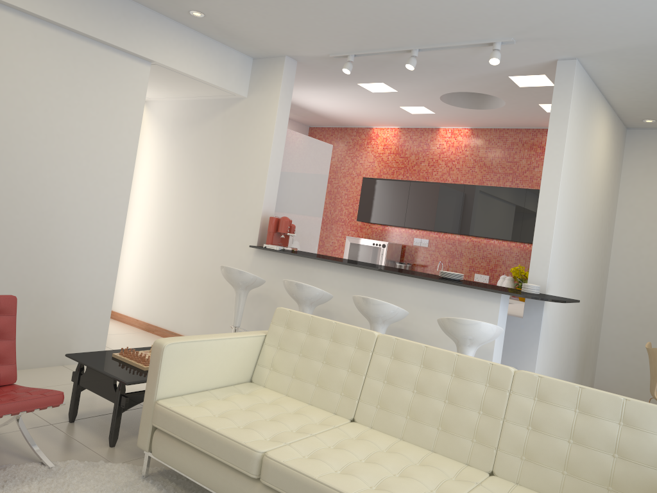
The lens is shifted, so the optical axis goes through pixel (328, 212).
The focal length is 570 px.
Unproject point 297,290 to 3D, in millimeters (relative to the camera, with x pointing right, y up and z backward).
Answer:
(-257, -641, -4696)

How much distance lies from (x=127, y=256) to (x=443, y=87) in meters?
4.28

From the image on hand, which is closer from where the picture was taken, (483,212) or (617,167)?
(617,167)

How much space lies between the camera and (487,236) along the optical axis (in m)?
7.21

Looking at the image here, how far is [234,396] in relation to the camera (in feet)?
10.7

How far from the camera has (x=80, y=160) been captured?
15.7 ft

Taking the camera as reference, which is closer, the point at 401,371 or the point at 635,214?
the point at 401,371

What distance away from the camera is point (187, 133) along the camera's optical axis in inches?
261

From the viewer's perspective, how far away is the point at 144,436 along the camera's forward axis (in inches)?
119

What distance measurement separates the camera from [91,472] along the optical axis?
301 centimetres

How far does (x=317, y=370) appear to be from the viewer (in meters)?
3.34

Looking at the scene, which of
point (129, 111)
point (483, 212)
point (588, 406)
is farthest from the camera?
point (483, 212)

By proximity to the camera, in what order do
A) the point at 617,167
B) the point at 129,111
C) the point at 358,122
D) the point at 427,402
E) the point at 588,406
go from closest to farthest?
the point at 588,406, the point at 427,402, the point at 129,111, the point at 617,167, the point at 358,122

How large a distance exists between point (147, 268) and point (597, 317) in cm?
521

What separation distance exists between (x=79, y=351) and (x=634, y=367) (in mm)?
5826

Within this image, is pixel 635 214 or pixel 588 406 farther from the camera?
pixel 635 214

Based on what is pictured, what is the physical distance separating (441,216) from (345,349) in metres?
4.61

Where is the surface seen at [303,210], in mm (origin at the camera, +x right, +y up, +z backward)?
(-294, 24, -6591)

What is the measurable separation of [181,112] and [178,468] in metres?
4.73

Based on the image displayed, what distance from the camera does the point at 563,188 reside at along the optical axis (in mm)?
4790

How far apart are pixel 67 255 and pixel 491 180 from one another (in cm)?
529

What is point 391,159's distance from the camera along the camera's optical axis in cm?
861

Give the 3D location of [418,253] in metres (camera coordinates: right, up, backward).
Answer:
(1.29, -0.59, -8.15)
